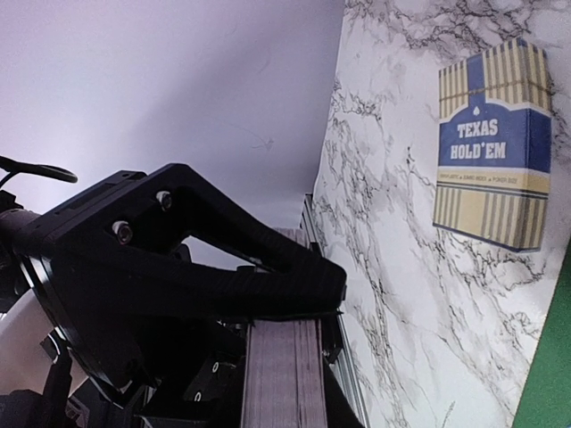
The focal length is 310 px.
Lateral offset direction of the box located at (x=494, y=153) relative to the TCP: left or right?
Right
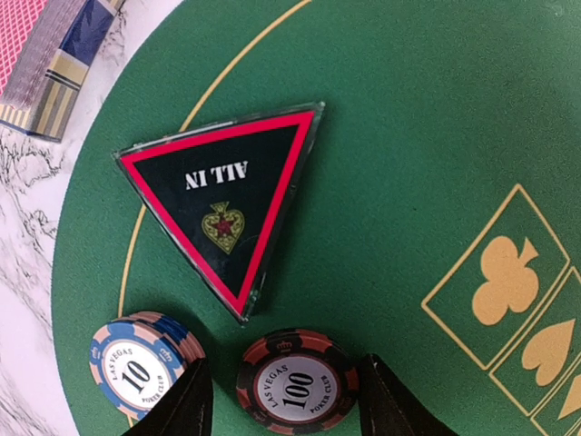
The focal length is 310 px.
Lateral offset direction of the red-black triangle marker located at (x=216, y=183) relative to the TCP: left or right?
Left
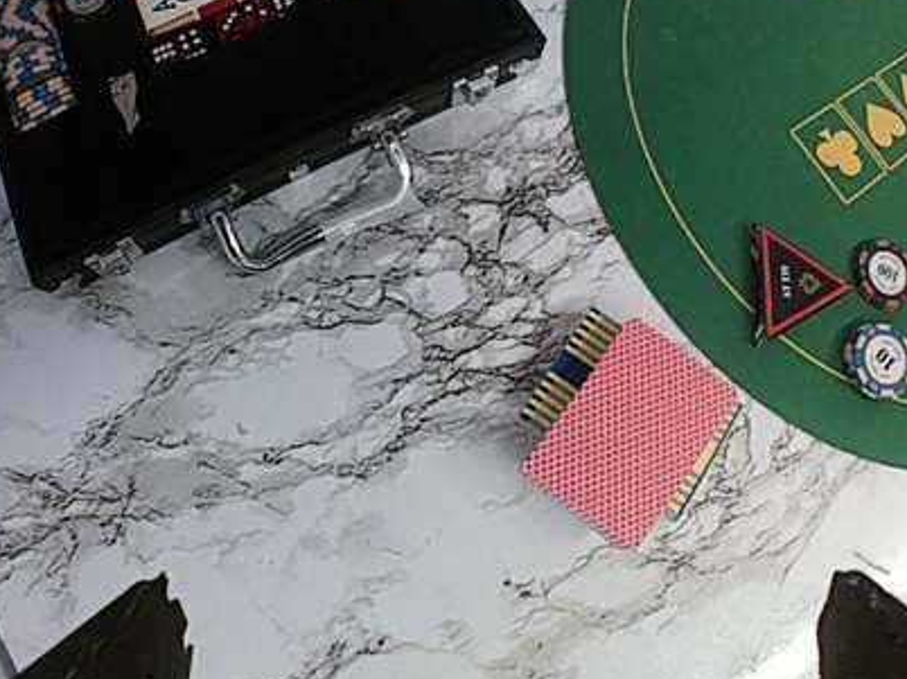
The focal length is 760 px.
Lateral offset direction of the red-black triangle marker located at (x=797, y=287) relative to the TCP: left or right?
Right
